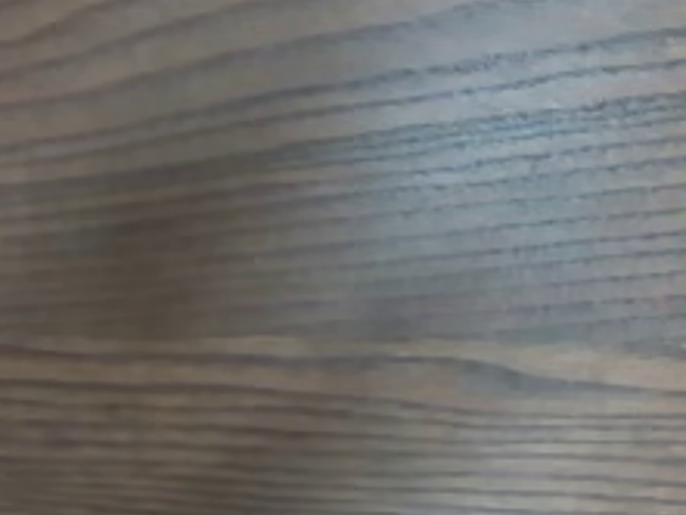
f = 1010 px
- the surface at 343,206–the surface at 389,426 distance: 7.2 centimeters
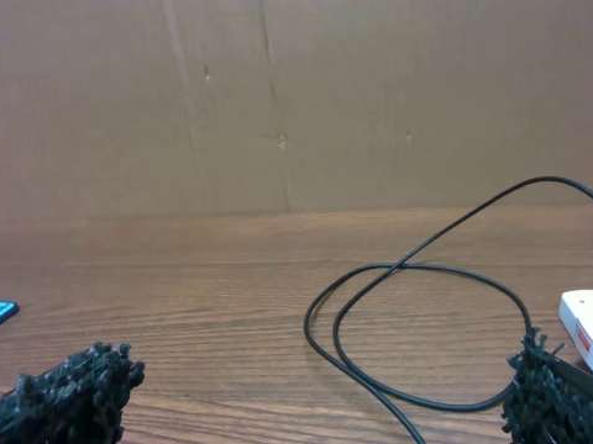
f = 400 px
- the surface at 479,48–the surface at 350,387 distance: 45.7 centimeters
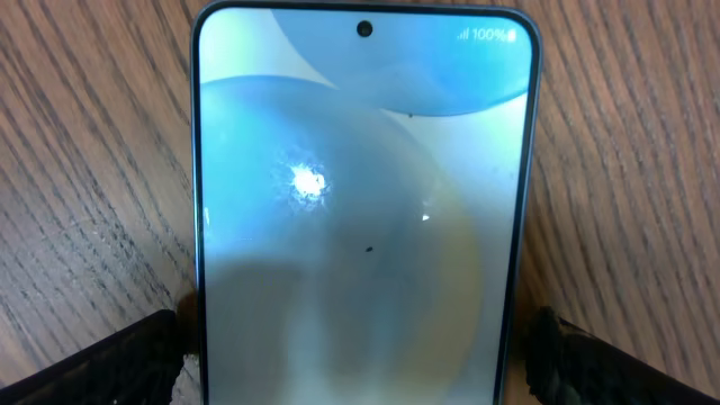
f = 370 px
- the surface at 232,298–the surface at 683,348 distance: 12.3 centimeters
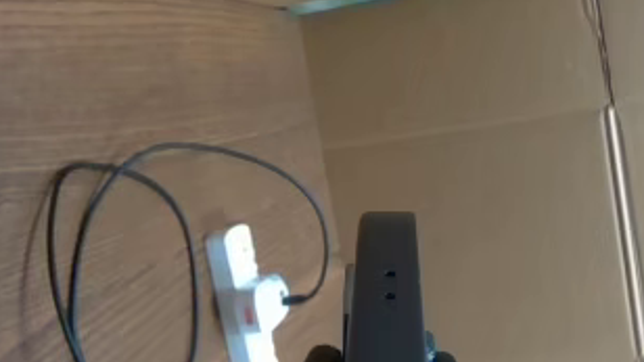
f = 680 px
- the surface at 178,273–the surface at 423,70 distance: 52.3 centimeters
